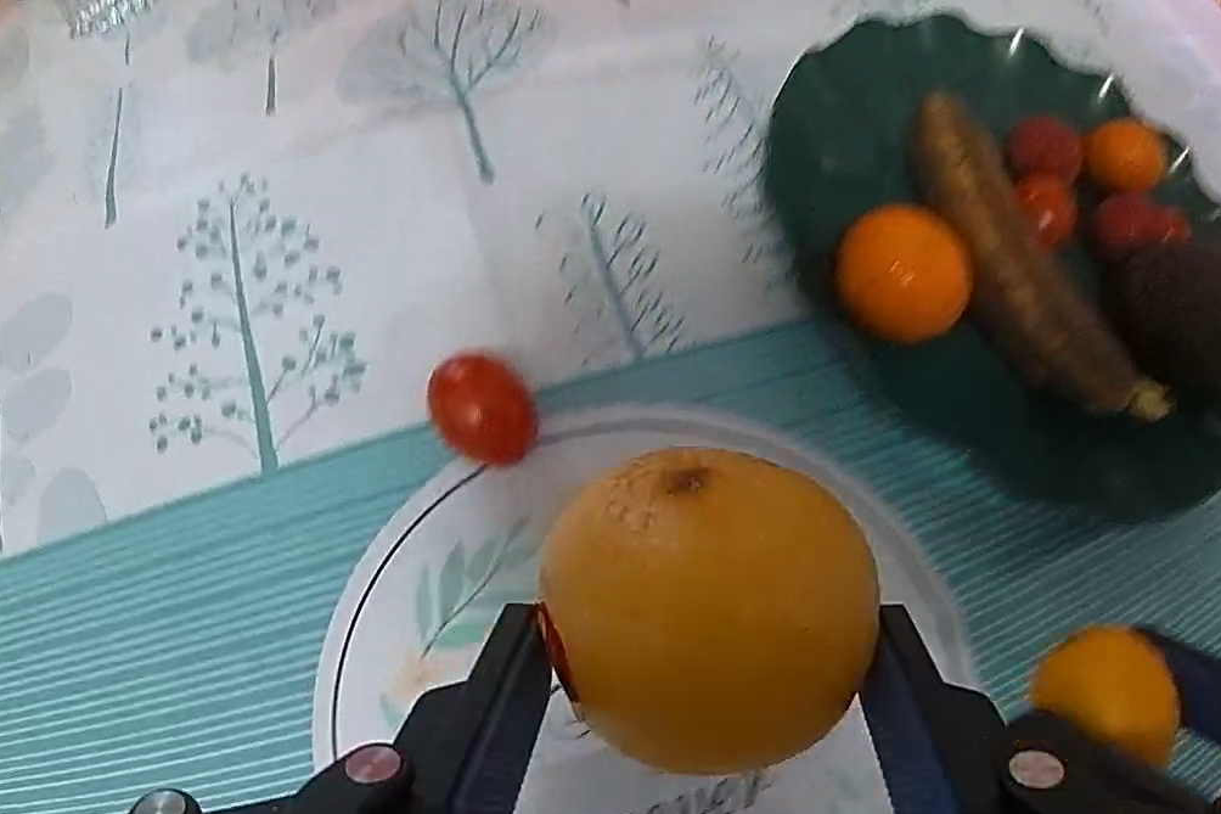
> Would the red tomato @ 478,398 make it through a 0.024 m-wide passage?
no
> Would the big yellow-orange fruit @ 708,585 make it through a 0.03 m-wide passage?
no
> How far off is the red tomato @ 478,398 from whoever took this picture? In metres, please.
0.202 m
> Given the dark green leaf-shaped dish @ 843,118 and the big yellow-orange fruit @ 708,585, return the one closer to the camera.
the big yellow-orange fruit
